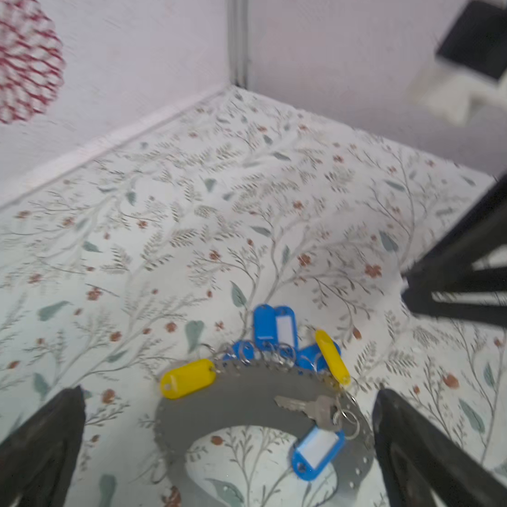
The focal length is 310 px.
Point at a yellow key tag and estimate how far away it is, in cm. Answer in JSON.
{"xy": [193, 376], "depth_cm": 26.6}
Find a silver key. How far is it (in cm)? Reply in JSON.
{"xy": [321, 409], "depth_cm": 25.4}
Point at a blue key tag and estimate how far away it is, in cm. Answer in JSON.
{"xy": [321, 445], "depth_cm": 23.8}
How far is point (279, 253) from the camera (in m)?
0.367
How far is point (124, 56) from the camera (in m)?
0.536
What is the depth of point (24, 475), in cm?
6.9
